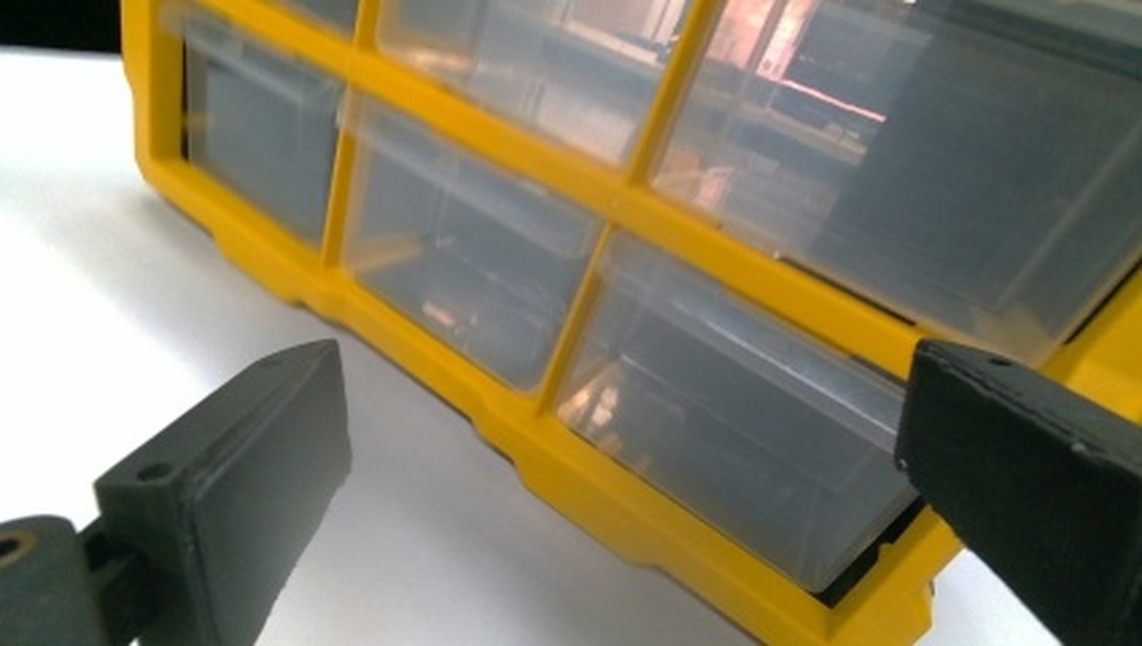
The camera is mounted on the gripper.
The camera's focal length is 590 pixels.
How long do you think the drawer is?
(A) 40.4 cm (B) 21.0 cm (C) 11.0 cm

C

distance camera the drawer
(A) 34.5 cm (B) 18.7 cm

B

